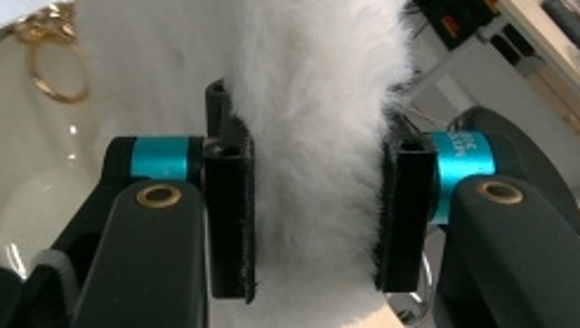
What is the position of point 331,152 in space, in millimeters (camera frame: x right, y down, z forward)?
(7, -2, 91)

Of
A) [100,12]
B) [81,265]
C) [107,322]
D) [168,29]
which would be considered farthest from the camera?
[100,12]

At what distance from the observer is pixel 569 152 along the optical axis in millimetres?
1581

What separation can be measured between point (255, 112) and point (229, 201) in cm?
1.8

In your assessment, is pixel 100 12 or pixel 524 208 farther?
pixel 100 12

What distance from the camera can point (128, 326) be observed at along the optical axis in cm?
5.0

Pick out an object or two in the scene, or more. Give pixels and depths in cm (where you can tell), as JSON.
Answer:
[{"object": "gold ring", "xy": [57, 71]}, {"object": "white fluffy ball", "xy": [255, 15], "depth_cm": 9.2}]

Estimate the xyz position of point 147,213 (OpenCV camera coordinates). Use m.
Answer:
(-0.019, 0.007, 0.069)

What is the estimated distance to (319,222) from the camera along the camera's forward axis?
93 mm

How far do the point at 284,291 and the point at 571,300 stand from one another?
0.179 ft

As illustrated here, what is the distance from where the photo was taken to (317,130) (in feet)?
0.298

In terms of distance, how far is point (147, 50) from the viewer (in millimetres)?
131

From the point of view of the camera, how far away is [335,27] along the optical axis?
91 mm

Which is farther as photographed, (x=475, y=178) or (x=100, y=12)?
(x=100, y=12)

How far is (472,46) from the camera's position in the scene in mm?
1516

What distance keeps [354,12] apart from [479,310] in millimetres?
53

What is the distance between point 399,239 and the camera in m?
0.092
